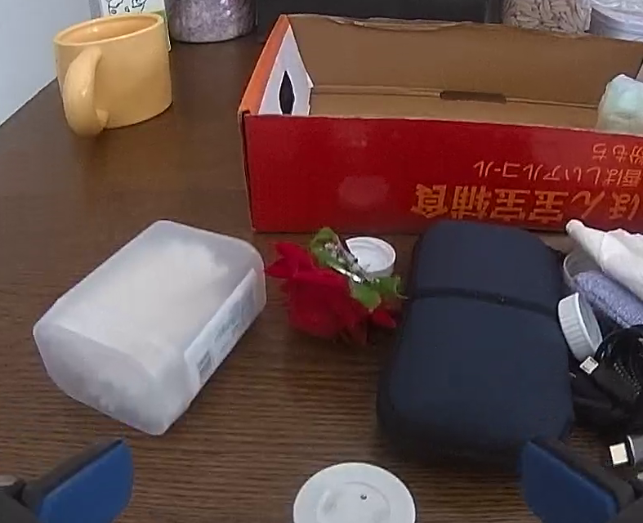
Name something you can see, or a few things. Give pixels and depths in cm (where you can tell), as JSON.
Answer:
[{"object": "coiled black cable", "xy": [634, 377]}, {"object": "translucent plastic container", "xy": [152, 324], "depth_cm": 21.7}, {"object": "red flower sprig", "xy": [332, 295], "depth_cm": 23.9}, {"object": "yellow mug", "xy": [115, 82], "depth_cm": 44.8}, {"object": "dark blue zip case", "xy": [475, 344], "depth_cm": 22.4}, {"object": "small white round disc", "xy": [354, 517], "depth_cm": 18.7}]

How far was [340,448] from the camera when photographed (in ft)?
0.727

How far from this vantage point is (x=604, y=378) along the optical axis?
0.723 ft

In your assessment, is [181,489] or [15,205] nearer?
[181,489]

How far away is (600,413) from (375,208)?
0.524 ft

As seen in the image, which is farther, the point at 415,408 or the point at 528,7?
the point at 528,7

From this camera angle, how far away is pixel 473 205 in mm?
319

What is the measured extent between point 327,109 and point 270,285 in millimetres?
231

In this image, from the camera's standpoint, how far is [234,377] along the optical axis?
0.826 ft

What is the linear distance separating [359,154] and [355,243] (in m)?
0.045

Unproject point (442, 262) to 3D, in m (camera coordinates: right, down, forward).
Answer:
(0.053, 0.000, 0.267)

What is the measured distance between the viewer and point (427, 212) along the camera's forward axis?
323mm

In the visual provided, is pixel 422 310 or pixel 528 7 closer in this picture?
pixel 422 310

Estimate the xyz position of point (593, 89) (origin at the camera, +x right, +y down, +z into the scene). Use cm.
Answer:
(24.3, -15.7, 49.6)

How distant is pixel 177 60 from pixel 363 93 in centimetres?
22.8

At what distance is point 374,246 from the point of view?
309 millimetres

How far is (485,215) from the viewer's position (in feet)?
1.058

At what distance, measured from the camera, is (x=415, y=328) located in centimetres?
23.5
